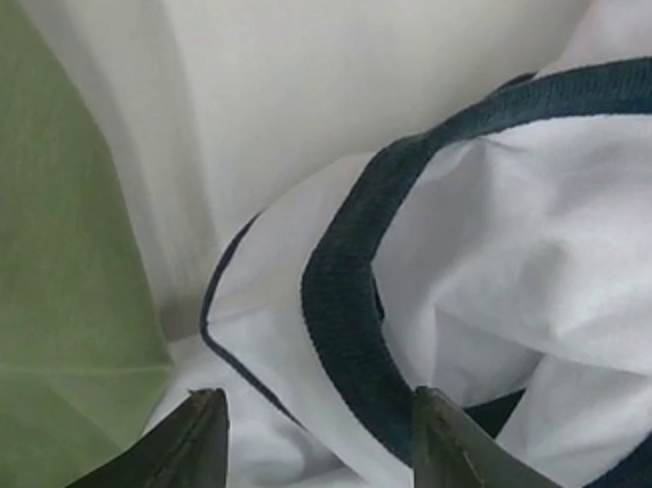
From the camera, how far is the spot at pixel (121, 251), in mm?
It's roughly 192 mm from the lens.

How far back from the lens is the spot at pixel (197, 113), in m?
0.239 m.

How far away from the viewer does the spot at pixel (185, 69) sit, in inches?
9.4 in, roughly.

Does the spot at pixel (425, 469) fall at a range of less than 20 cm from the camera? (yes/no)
Yes.

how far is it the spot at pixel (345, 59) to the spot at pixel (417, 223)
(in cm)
Somewhere around 9.0 cm.

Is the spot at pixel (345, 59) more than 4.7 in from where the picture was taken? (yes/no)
Yes.

